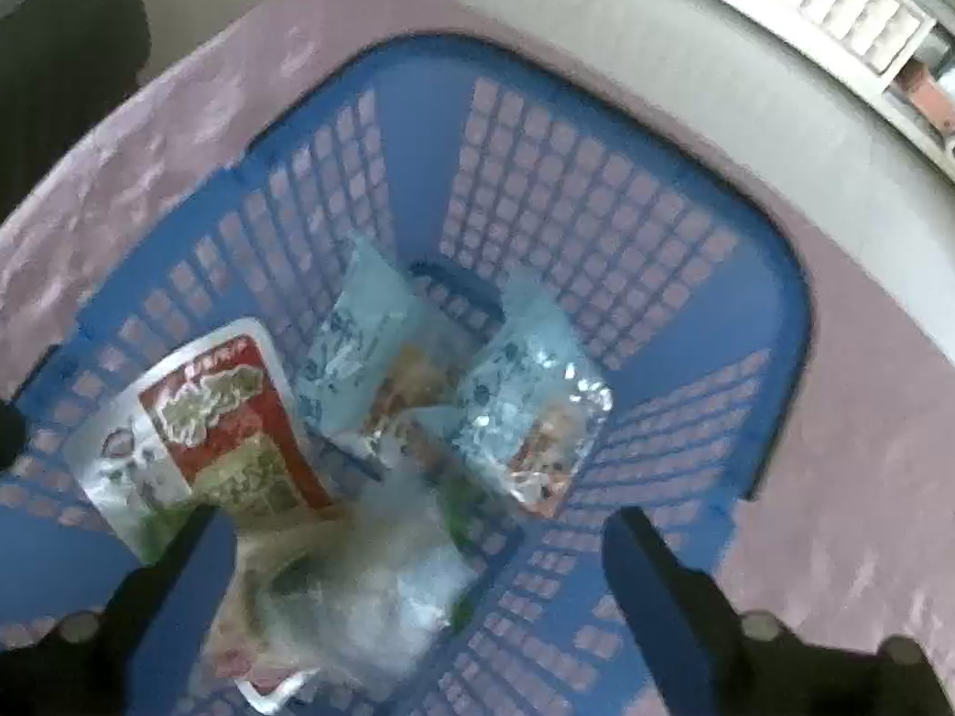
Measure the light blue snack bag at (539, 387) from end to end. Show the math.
Actual size ≈ 7.5 cm
Endpoints: (491, 488), (570, 323)
Apparent size = √((570 − 491)² + (488 − 323)²) = 183 px
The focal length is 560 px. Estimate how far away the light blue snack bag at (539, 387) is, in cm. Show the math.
Distance = focal length × actual size ÷ apparent size = 560 × 7.5 ÷ 183 = 23.0 cm
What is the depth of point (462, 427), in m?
0.207
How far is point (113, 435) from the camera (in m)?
0.168
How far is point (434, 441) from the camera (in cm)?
21.3
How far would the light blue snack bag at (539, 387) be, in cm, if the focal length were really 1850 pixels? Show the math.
Distance = focal length × actual size ÷ apparent size = 1850 × 7.5 ÷ 183 = 75.8 cm
